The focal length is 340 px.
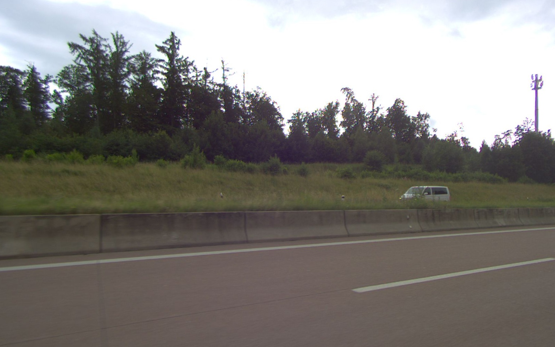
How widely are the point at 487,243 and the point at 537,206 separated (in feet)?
34.8

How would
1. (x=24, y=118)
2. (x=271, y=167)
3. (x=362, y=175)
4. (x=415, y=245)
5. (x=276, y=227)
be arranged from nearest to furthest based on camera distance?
(x=415, y=245) → (x=276, y=227) → (x=271, y=167) → (x=362, y=175) → (x=24, y=118)

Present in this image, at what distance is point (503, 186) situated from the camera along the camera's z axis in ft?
212

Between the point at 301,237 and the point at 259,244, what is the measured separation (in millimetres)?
1700

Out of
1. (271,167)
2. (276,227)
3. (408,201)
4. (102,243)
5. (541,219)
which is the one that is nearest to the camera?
(102,243)

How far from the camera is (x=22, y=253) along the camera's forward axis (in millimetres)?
6746

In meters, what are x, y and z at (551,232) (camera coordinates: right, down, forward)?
(9.93, 2.06, 12.10)

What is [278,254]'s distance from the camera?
7343 millimetres

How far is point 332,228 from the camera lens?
10617 mm

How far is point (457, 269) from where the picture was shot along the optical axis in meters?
6.20

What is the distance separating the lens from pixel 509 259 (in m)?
7.18

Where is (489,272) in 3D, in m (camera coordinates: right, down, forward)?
(3.87, 1.73, 6.07)

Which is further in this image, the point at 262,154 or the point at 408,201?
the point at 262,154

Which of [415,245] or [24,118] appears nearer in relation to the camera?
[415,245]

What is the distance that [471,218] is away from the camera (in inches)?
559

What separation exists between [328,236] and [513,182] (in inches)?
2969

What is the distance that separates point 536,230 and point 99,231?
14448mm

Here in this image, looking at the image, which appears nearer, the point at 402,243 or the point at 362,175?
the point at 402,243

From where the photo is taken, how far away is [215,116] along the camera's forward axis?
63.8 meters

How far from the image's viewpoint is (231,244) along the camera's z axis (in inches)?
337

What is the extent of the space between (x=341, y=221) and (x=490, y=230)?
6022 millimetres

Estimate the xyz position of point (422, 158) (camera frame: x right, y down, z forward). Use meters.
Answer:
(32.18, -3.10, 74.77)

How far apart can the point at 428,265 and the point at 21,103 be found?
9160 cm
